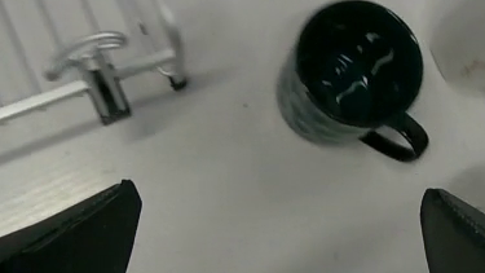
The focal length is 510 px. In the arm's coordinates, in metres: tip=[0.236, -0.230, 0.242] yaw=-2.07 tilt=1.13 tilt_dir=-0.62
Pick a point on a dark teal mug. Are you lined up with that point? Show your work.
Dark teal mug: pixel (353, 69)
Spot straight below the gripper: (210, 231)
Gap right in the image ≈ 0.104 m
Gap up in the image ≈ 0.127 m
Image right, in the arm's axes = (cos(yaw), sin(yaw)) = (cos(-2.07), sin(-2.07)) = (-0.479, -0.878)
Image up, in the arm's axes = (-sin(yaw), cos(yaw)) = (0.878, -0.479)
Move = gap right × image right + gap up × image up = 0.104 × (-0.479, -0.878) + 0.127 × (0.878, -0.479) = (0.062, -0.152) m
Goal = tip + move = (0.236, -0.230) + (0.062, -0.152) = (0.298, -0.382) m
Length of the move = √(0.062² + (-0.152)²) = 0.164 m
Lined up (within 0.02 m)? 0.164 ≥ 0.02, so no
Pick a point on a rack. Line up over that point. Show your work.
Rack: pixel (5, 3)
Spot straight below the gripper: (210, 231)
Gap right in the image ≈ -0.156 m
Gap up in the image ≈ 0.158 m
Image right, in the arm's axes = (cos(yaw), sin(yaw)) = (cos(-2.07), sin(-2.07)) = (-0.479, -0.878)
Image up, in the arm's axes = (-sin(yaw), cos(yaw)) = (0.878, -0.479)
Move = gap right × image right + gap up × image up = -0.156 × (-0.479, -0.878) + 0.158 × (0.878, -0.479) = (0.213, 0.061) m
Goal = tip + move = (0.236, -0.230) + (0.213, 0.061) = (0.449, -0.169) m
Length of the move = √(0.213² + 0.061²) = 0.222 m
Lined up before moving (within 0.02 m)? 0.222 ≥ 0.02, so no
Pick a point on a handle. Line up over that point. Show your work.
Handle: pixel (401, 123)
Spot straight below the gripper: (210, 231)
Gap right in the image ≈ 0.119 m
Gap up in the image ≈ 0.072 m
Image right, in the arm's axes = (cos(yaw), sin(yaw)) = (cos(-2.07), sin(-2.07)) = (-0.479, -0.878)
Image up, in the arm's axes = (-sin(yaw), cos(yaw)) = (0.878, -0.479)
Move = gap right × image right + gap up × image up = 0.119 × (-0.479, -0.878) + 0.072 × (0.878, -0.479) = (0.006, -0.139) m
Goal = tip + move = (0.236, -0.230) + (0.006, -0.139) = (0.242, -0.369) m
Length of the move = √(0.006² + (-0.139)²) = 0.139 m
Lined up before moving (within 0.02 m)? 0.139 ≥ 0.02, so no
